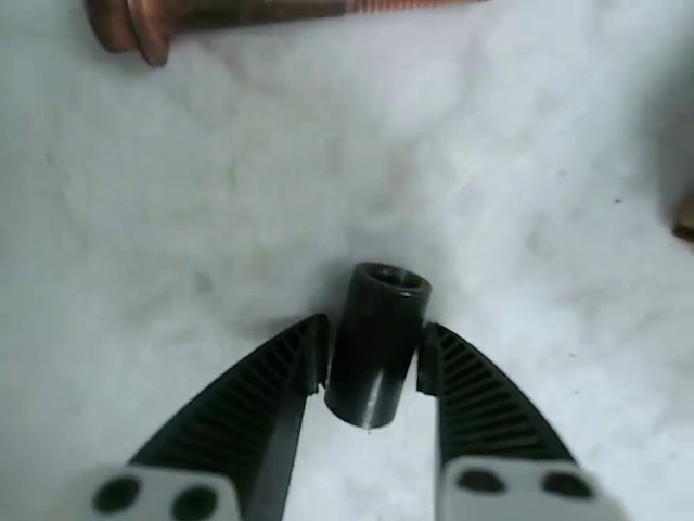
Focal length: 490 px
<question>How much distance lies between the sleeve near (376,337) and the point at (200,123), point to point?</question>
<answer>6.5 centimeters.</answer>
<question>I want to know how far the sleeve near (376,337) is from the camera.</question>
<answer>11.9 centimeters.</answer>
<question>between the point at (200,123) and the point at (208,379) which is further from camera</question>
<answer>The point at (208,379).</answer>
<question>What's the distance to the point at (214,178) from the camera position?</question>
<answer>11.6 centimeters.</answer>
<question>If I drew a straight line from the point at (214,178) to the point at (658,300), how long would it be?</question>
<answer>11.4 centimeters.</answer>
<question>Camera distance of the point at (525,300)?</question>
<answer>12.5 centimeters.</answer>
